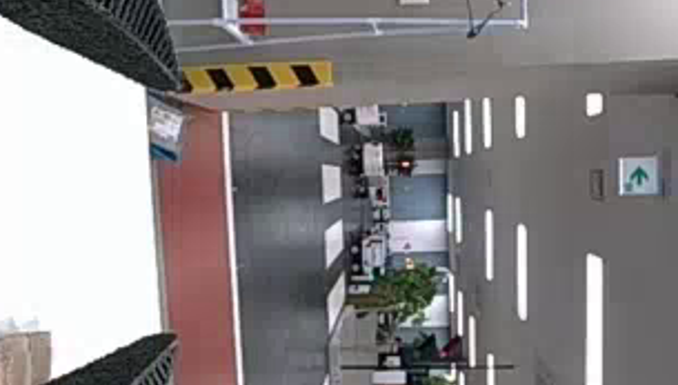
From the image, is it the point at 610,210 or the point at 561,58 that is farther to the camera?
the point at 610,210

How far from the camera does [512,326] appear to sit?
22.353 feet

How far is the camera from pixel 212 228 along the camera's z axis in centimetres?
287.7

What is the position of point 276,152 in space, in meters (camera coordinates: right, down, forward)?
(-0.549, -0.354, 4.383)

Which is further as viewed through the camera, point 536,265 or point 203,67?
point 536,265

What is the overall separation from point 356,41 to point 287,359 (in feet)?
10.774

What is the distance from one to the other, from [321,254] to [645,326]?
13.237 feet

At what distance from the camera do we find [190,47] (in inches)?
83.39

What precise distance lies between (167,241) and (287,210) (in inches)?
95.71

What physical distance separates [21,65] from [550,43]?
1982mm

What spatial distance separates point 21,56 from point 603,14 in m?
2.107

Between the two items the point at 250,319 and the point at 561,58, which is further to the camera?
the point at 250,319

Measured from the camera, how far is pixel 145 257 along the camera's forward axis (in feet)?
1.755

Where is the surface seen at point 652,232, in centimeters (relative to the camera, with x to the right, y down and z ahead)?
(201.3, 25.7, 294.5)

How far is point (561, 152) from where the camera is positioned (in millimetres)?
4681

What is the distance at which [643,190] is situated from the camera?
2774 mm

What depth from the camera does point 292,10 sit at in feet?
6.859

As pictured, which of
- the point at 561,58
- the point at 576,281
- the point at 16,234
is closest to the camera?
the point at 16,234

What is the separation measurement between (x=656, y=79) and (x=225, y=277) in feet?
8.575

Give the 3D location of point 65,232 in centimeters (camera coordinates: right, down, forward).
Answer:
(-22.9, 3.4, 41.7)

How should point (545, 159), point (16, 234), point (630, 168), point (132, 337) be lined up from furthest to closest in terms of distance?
1. point (545, 159)
2. point (630, 168)
3. point (132, 337)
4. point (16, 234)

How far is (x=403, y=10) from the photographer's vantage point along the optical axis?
79.73 inches

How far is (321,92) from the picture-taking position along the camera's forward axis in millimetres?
2346
